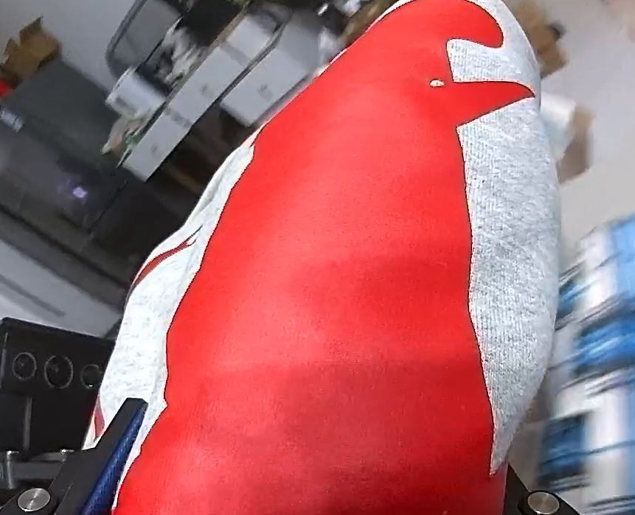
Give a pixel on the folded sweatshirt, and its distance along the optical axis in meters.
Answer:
(338, 366), 0.070 meters

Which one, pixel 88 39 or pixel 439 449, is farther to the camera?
pixel 88 39

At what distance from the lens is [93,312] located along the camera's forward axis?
9.109 ft

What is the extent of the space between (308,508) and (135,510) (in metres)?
0.031

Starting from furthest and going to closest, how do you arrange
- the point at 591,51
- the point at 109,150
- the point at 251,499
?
the point at 109,150, the point at 591,51, the point at 251,499

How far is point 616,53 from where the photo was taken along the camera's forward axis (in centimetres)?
96.1

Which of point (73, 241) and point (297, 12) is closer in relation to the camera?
point (297, 12)

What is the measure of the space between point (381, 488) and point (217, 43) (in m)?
1.556

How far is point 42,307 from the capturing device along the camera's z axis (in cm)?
273.8

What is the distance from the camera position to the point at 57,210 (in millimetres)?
2069

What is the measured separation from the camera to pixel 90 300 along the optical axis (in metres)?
2.702

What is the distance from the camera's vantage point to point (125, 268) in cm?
248.2

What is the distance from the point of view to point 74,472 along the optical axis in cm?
7.6

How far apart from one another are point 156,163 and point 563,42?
1579 mm

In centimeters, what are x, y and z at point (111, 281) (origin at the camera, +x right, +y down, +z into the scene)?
(-125.4, 13.8, 257.1)

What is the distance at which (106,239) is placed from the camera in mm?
2232

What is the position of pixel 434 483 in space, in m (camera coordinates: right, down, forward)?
(0.019, 0.036, 0.065)

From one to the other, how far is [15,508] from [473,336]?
3.66 inches
